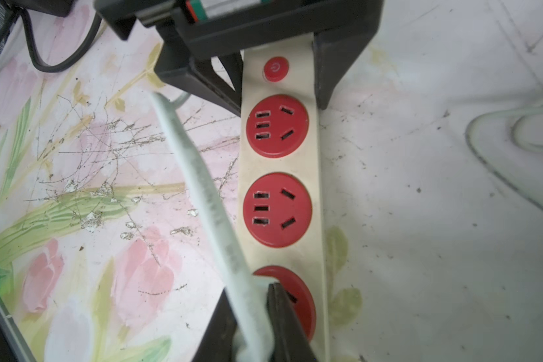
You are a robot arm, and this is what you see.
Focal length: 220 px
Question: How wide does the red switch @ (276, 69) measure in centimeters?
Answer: 1.5cm.

